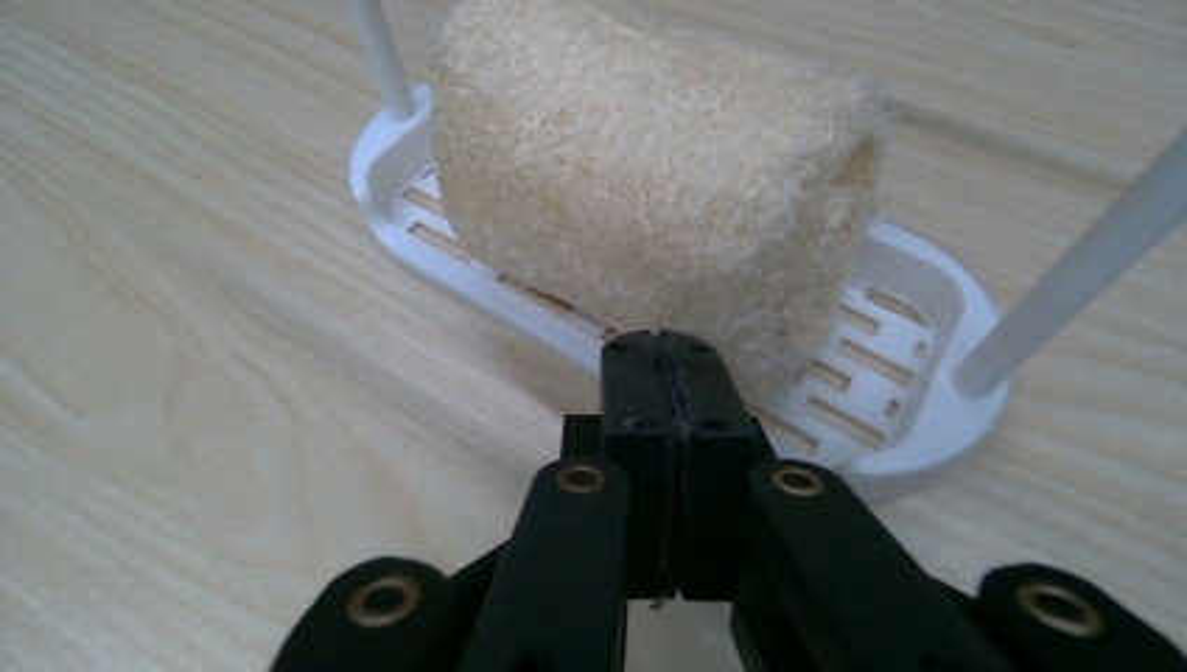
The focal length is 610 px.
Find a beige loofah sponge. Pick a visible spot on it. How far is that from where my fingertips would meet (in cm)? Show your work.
Where the fingertips would meet: at (640, 371), depth ≈ 11.2 cm
Beige loofah sponge: at (662, 152), depth ≈ 9.3 cm
Ahead = object depth - fingertip depth = 9.3 - 11.2 = -1.9 cm
Right of the fingertips ≈ 0.2 cm
Down from the fingertips ≈ -3.4 cm
Distance = √(ahead² + right² + down²) = √((-1.9)² + 0.2² + (-3.4)²) = 3.9 cm
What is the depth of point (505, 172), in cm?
10.6
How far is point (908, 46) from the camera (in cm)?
20.1
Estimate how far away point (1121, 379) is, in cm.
13.5
